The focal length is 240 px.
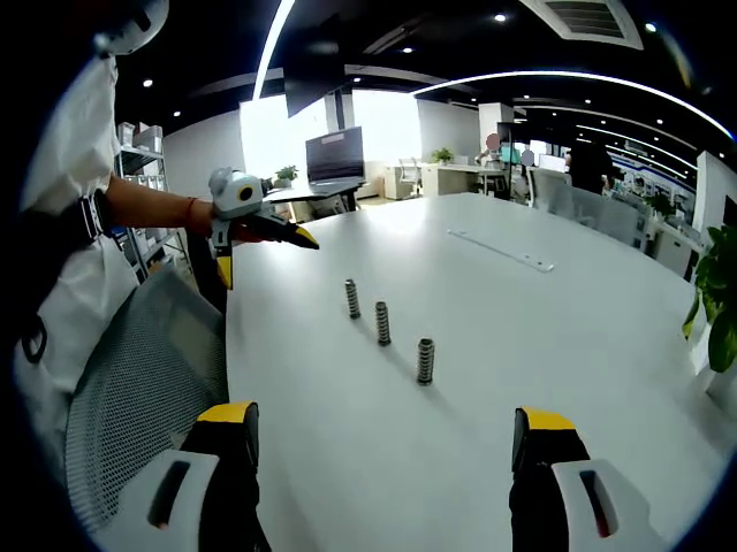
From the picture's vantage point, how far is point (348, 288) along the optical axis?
32.1 cm

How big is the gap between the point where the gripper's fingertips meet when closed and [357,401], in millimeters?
118

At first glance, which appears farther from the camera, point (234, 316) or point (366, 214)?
point (366, 214)

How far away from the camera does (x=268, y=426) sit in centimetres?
20.3

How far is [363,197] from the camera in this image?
14.927 ft

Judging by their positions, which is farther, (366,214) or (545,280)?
(366,214)

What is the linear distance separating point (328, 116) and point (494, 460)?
475.9cm

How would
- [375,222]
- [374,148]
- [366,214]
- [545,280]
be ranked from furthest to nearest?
[374,148] > [366,214] > [375,222] > [545,280]

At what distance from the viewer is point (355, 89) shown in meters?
3.414

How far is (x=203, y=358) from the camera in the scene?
0.908 feet

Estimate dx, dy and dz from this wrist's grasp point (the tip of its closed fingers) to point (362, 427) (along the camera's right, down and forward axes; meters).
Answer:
(-0.021, 0.063, 0.079)

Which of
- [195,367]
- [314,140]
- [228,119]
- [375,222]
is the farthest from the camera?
[228,119]

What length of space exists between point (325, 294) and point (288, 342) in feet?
0.397

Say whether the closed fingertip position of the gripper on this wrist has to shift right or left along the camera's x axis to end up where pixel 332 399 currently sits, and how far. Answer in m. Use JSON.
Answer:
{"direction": "left", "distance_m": 0.054}

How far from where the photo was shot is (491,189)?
3767 mm

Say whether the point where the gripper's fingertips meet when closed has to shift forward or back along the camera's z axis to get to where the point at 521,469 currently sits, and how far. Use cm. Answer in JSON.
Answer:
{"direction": "back", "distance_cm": 6.8}

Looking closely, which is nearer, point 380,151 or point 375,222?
point 375,222

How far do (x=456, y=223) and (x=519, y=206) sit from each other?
49.9cm

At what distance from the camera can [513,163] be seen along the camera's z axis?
3.118m

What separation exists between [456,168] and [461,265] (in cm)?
363.2

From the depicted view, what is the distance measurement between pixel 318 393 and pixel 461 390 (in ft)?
0.492

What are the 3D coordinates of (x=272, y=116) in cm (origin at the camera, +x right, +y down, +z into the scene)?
(-181.2, -298.9, 300.2)

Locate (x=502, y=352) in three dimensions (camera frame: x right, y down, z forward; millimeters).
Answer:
(148, 71, 264)

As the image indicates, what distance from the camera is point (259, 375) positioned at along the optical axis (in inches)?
10.33

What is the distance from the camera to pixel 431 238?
1.971 feet

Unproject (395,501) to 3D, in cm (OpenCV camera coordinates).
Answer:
(1.2, 16.3, 14.0)

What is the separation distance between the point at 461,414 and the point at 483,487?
0.256ft
